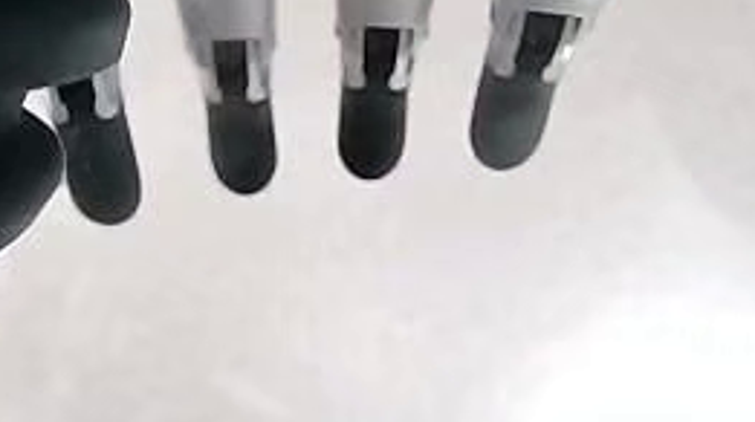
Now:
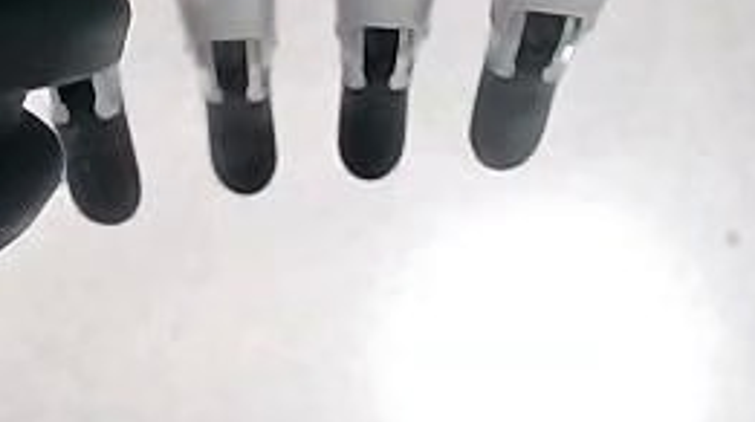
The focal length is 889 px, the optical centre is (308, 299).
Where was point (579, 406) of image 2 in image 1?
out of view
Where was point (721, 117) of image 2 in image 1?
out of view
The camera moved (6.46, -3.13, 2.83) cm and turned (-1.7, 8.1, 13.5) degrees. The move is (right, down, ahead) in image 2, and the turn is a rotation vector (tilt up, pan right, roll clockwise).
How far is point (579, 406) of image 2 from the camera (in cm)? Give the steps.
Same point in image 1: out of view, so can't triangulate
Estimated depth ~ 53.6 cm
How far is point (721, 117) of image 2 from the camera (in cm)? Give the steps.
Same point in image 1: out of view, so can't triangulate
Estimated depth ~ 57.6 cm
